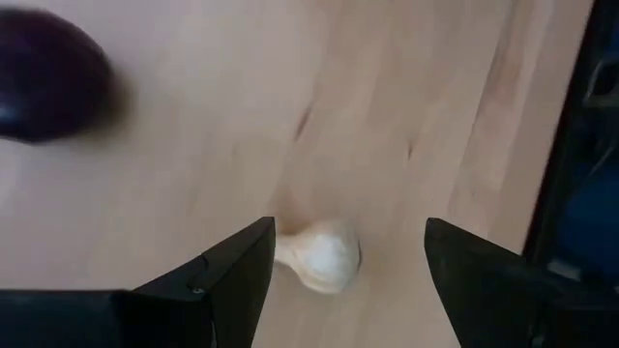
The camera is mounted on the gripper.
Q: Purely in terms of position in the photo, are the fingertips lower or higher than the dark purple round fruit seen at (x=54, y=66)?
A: lower
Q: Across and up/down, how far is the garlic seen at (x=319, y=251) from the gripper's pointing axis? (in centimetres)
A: left 0.6 centimetres, down 5.4 centimetres
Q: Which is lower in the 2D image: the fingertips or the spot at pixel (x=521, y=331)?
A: the spot at pixel (x=521, y=331)
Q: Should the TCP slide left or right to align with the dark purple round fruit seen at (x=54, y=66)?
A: left
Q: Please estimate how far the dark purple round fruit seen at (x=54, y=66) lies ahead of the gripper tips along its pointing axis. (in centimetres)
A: roughly 5.4 centimetres
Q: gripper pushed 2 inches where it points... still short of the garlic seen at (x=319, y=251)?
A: yes
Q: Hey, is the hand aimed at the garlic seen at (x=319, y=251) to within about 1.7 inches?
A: no
